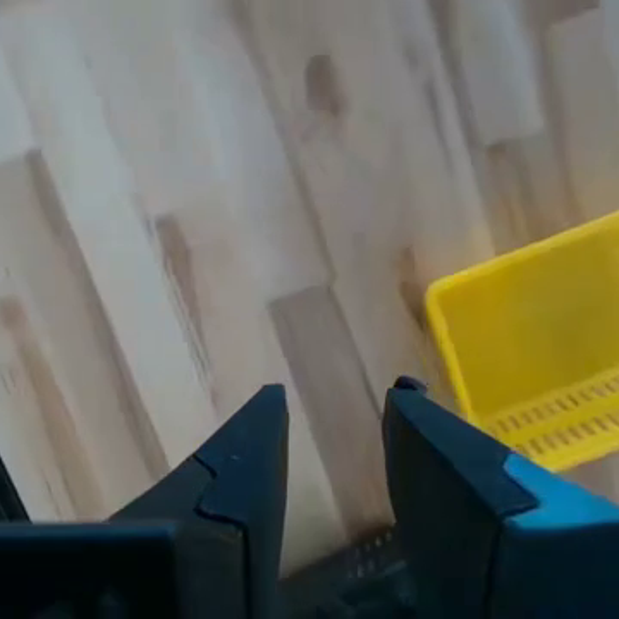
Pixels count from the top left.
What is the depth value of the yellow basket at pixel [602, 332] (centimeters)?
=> 32.6
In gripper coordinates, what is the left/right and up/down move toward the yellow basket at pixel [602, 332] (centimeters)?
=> right: 17.5, then down: 7.0
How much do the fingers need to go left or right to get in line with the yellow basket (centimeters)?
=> right: 17.5
